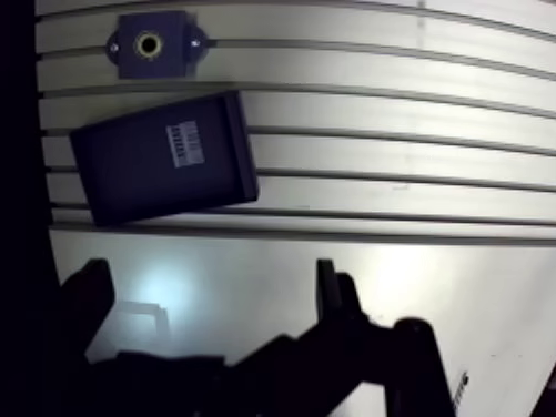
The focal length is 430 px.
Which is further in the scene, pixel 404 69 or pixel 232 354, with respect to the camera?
pixel 232 354

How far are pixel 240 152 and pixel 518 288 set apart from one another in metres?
0.427

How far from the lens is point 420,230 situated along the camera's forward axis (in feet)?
1.698

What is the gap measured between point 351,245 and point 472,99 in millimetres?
235

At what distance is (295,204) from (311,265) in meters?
0.080

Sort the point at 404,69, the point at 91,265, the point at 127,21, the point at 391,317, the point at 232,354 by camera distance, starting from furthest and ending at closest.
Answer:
the point at 232,354
the point at 391,317
the point at 404,69
the point at 127,21
the point at 91,265

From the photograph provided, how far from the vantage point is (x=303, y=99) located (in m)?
0.468

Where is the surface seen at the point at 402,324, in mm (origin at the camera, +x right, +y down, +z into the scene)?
(36, 33, 116)

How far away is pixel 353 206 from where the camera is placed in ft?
1.671

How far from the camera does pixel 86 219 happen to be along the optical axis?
529 millimetres

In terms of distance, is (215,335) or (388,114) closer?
(388,114)

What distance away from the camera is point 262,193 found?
508 millimetres

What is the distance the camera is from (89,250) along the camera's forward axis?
52.8cm

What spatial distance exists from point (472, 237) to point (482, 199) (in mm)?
55

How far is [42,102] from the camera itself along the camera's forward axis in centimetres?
47.4

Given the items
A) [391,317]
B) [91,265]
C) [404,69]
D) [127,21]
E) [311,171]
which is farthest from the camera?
[391,317]

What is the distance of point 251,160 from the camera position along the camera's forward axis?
465 millimetres

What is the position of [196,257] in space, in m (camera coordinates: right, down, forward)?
(-0.102, 0.062, 0.530)

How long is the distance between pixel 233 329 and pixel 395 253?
240 millimetres

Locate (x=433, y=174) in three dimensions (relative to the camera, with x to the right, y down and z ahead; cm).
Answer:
(18.8, -4.2, 49.1)

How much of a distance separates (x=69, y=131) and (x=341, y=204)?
358 millimetres

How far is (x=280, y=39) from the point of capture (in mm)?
446

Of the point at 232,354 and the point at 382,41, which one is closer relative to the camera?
the point at 382,41
